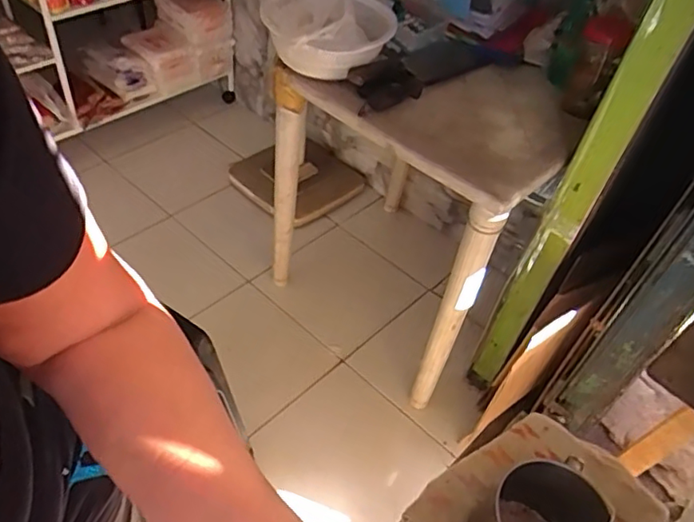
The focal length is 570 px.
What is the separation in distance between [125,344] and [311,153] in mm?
1796

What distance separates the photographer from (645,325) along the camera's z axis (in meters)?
1.093

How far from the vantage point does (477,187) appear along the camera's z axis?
39.97 inches

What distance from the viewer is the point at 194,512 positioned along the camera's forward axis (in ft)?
0.970

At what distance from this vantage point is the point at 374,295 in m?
1.764

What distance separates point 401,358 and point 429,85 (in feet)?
2.345

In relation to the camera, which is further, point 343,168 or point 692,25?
point 343,168

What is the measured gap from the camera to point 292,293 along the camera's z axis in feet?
5.546

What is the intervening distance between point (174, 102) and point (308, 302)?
1045 mm

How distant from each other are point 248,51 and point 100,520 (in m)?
1.867

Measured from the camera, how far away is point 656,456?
96.8cm

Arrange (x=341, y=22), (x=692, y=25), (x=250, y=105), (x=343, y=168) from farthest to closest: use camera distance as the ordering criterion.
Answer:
(x=250, y=105), (x=343, y=168), (x=341, y=22), (x=692, y=25)

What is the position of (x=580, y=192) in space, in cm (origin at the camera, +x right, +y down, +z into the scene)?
(42.5, -12.2, 107.9)

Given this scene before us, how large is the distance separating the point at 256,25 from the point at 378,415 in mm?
1346

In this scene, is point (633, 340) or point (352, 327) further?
point (352, 327)

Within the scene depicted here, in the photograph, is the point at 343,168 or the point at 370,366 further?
the point at 343,168

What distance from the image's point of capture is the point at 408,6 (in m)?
1.393

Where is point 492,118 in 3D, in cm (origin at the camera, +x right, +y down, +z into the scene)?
(28.5, -27.7, 117.6)

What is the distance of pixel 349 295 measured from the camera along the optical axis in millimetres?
1750

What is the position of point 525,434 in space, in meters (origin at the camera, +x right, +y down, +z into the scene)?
(0.219, 0.215, 0.703)

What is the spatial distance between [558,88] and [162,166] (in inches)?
52.65

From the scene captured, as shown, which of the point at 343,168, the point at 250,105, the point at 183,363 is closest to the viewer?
the point at 183,363

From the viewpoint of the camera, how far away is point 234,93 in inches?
86.93
